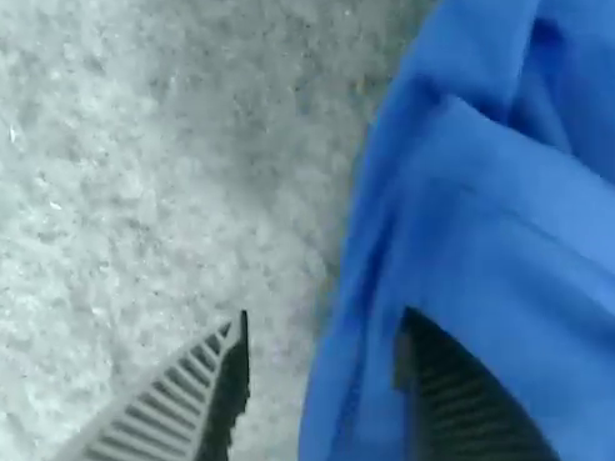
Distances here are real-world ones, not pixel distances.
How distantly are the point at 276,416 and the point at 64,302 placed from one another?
0.232ft

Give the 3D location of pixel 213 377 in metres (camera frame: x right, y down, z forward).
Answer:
(-0.018, 0.028, 0.106)

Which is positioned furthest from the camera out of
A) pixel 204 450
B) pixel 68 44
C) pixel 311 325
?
pixel 311 325

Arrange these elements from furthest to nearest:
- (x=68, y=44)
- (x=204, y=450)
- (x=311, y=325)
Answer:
1. (x=311, y=325)
2. (x=68, y=44)
3. (x=204, y=450)

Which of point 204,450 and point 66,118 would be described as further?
point 66,118

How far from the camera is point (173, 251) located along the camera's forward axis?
15.1cm

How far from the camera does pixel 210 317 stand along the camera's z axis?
0.520 ft

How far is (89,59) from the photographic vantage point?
0.133 metres

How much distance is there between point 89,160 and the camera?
14.2 cm

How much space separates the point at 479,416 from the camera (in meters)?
0.096

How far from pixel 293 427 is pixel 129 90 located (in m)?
0.109

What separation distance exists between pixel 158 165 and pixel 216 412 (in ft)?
0.226

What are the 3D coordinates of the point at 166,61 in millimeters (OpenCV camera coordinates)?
(-33, -40, 134)

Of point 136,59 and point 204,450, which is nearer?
point 204,450

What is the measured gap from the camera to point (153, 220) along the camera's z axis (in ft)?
0.485

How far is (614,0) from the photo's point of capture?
0.130 metres

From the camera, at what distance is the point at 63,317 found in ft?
0.522

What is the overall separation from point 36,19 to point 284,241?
79mm

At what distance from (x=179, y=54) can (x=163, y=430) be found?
0.085 m

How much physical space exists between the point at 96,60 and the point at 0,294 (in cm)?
7.2

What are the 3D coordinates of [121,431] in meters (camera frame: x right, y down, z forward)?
(-0.030, 0.032, 0.090)

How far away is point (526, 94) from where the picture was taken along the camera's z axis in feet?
0.439
